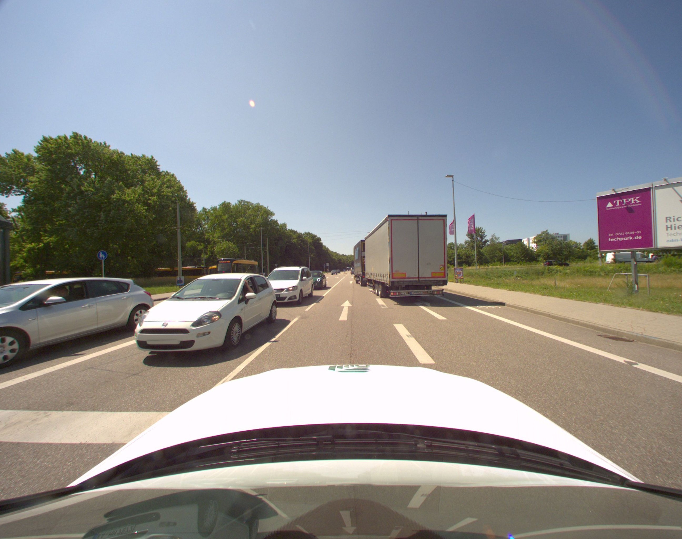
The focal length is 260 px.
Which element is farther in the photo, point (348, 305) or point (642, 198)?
point (642, 198)

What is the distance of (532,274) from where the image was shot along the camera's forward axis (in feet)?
150

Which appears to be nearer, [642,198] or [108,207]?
[642,198]

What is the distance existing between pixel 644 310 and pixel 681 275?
52719 mm

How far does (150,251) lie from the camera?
4027 centimetres

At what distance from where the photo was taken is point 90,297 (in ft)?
19.2

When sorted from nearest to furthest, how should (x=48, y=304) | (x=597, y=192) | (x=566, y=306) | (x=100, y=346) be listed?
(x=48, y=304) < (x=100, y=346) < (x=566, y=306) < (x=597, y=192)

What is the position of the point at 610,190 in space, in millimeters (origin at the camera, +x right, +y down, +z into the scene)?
(17525, -5040, 16905)

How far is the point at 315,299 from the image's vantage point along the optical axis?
13037 mm

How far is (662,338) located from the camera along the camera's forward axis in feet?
16.7

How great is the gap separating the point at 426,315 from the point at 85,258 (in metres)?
43.9

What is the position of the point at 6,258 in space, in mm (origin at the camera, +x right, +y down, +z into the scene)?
(-17602, -463, 13231)

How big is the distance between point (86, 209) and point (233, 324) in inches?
1348

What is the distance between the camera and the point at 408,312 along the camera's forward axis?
9.04 meters

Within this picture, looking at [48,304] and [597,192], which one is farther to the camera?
[597,192]

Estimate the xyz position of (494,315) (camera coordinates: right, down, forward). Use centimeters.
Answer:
(475, 149, 817)

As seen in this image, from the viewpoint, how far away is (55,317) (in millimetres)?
5018

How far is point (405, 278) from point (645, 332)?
637 cm

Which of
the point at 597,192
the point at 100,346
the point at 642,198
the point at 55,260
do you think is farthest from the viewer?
the point at 55,260

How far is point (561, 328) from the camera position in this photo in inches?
250

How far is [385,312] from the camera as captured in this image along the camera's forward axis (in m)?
9.06

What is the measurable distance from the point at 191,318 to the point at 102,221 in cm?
3376

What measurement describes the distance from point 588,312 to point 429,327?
209 inches
